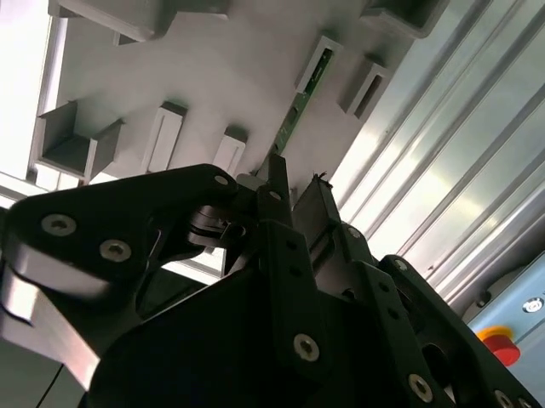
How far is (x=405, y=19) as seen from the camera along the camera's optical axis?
0.593 ft

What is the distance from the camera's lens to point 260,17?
0.689 ft

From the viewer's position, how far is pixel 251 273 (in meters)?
0.084

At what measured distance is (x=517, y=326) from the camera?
0.301 meters

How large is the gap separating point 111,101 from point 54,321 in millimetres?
209

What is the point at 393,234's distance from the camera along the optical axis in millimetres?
302

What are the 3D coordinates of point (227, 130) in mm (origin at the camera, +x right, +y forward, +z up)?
(-32, 245, 52)

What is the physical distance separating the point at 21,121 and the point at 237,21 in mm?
180

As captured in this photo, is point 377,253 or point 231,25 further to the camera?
point 377,253

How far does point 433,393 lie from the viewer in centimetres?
6.6

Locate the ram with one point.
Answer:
(299, 115)

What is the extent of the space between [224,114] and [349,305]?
0.606ft

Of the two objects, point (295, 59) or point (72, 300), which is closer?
point (72, 300)

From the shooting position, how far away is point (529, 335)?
31.2 centimetres

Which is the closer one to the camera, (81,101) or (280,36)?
(280,36)

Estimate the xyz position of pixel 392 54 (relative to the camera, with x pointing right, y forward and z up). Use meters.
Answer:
(0.080, 0.221, 0.097)

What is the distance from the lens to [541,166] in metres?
0.267

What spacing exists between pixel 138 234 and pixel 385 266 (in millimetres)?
83
